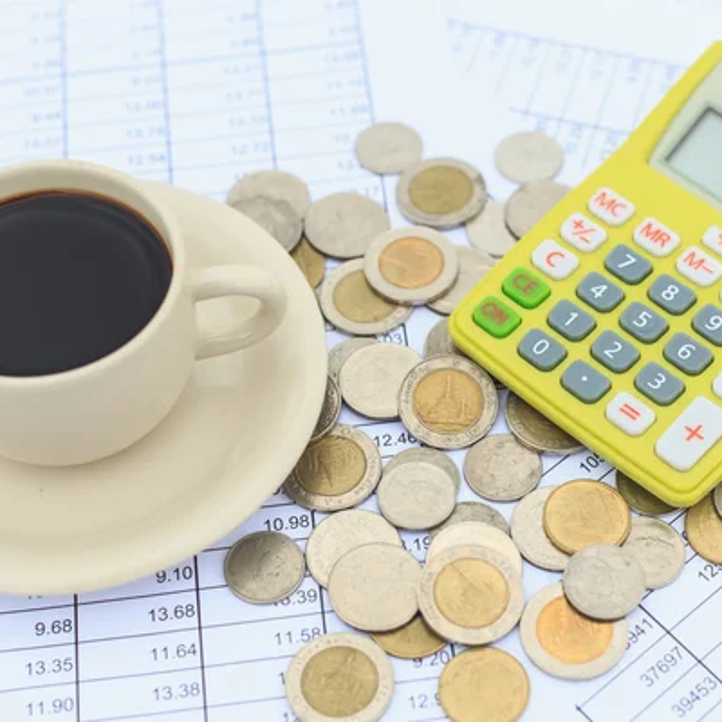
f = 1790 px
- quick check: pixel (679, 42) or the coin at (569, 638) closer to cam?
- The coin at (569, 638)
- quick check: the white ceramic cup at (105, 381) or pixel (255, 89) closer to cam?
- The white ceramic cup at (105, 381)
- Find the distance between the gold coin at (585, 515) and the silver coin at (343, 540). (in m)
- 0.062 m
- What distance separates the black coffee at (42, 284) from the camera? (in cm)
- 41.0 cm
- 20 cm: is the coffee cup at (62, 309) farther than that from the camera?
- Yes
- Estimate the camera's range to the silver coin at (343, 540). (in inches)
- 17.9 in
